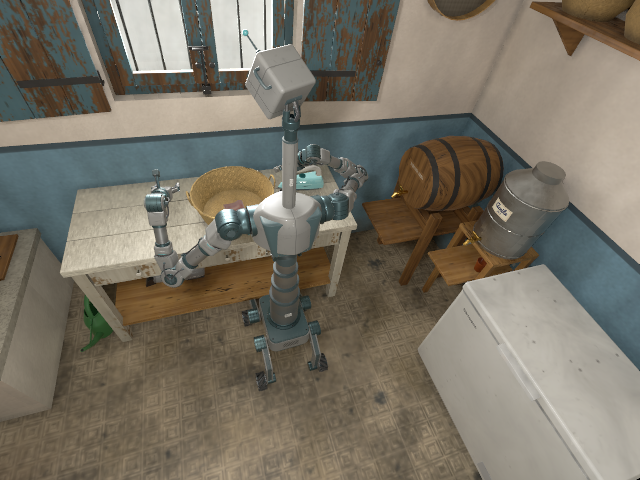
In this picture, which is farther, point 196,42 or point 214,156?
point 214,156

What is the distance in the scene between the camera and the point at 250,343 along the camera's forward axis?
226.3cm

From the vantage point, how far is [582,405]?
1357 mm

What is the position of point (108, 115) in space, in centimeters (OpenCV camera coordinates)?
(-105.6, -62.2, 169.0)

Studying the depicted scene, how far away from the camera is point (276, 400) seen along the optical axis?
2.047 metres

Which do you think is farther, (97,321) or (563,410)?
(97,321)

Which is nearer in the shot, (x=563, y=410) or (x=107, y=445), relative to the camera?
(x=563, y=410)

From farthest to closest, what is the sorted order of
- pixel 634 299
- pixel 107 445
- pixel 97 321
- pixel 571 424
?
pixel 97 321, pixel 107 445, pixel 634 299, pixel 571 424

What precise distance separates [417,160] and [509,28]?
0.918m

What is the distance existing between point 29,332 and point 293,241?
1.620m

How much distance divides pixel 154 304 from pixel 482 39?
101.21 inches

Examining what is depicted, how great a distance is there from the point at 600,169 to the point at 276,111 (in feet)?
5.351

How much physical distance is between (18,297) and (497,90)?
2984mm

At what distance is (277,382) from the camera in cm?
211.6

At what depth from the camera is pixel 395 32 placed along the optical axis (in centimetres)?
180.8

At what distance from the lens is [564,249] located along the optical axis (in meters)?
1.894

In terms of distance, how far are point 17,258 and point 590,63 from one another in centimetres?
313.3

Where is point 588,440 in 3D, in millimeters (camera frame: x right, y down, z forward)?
(1009, 754, 1273)

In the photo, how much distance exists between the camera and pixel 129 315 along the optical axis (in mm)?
2097

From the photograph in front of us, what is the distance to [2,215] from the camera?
6.288 feet

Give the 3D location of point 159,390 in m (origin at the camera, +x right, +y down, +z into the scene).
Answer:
(-0.957, 0.897, 2.018)

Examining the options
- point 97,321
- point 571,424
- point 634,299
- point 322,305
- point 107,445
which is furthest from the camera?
point 322,305

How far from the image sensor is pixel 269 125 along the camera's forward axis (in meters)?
1.995
